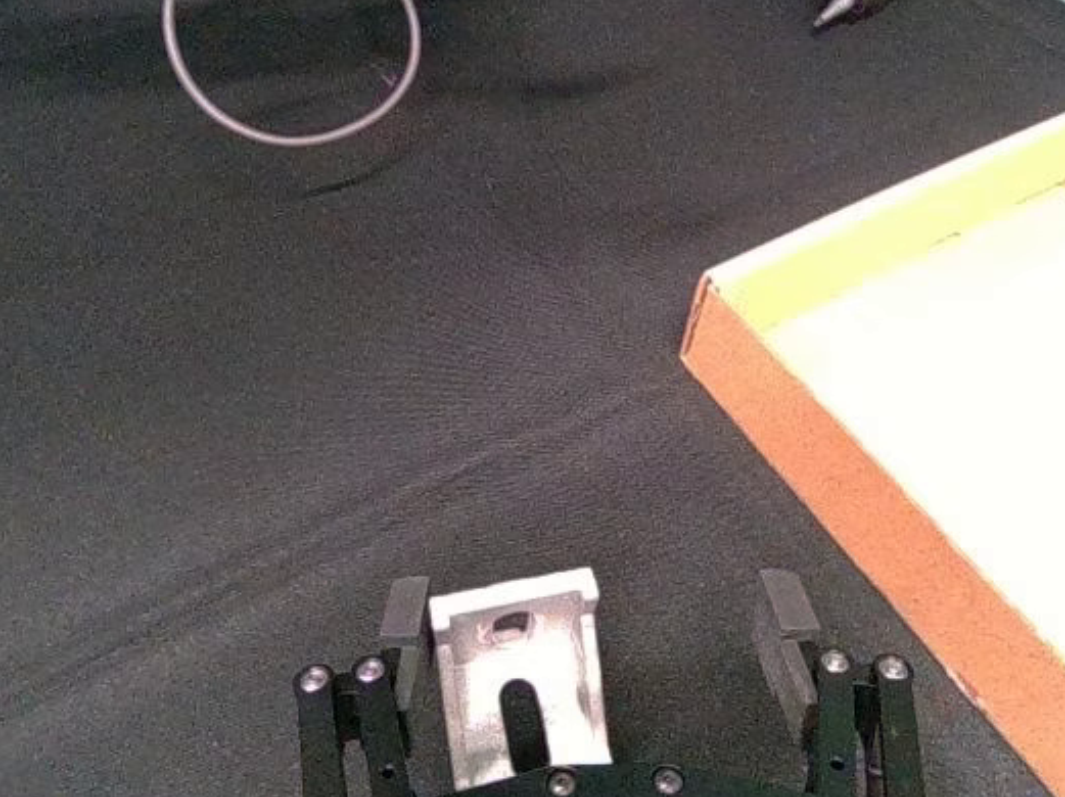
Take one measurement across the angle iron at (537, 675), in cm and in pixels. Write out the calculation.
Real size ≈ 3.6 cm
Endpoints: (440, 692), (599, 666)
Apparent size = sqrt((599 - 440)^2 + (692 - 666)^2) = 161 px
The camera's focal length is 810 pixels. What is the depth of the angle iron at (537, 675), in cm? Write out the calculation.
Depth = focal length * real size / apparent size = 810 * 3.6 / 161 = 18.1 cm
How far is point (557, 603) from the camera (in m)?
0.175
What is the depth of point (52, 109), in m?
0.318
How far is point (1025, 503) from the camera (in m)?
0.234
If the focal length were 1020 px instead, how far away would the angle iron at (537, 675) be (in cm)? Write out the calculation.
Depth = focal length * real size / apparent size = 1020 * 3.6 / 161 = 22.8 cm
